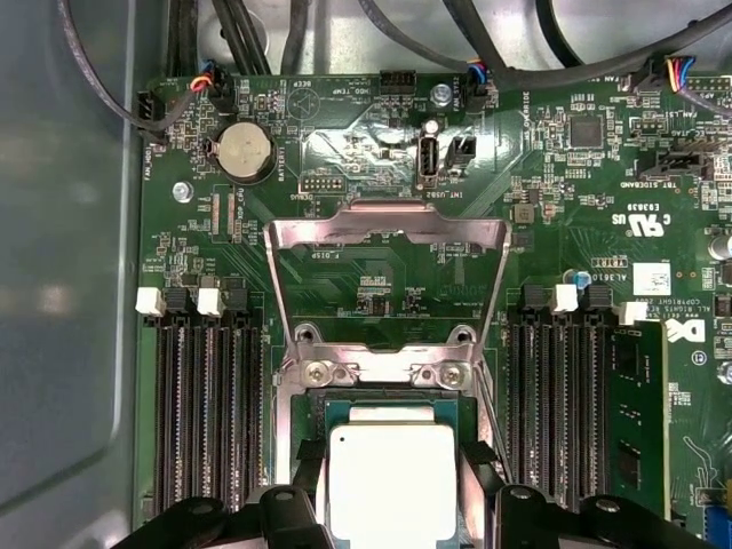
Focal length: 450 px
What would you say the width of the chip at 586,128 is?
11 mm
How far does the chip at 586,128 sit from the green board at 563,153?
12 mm
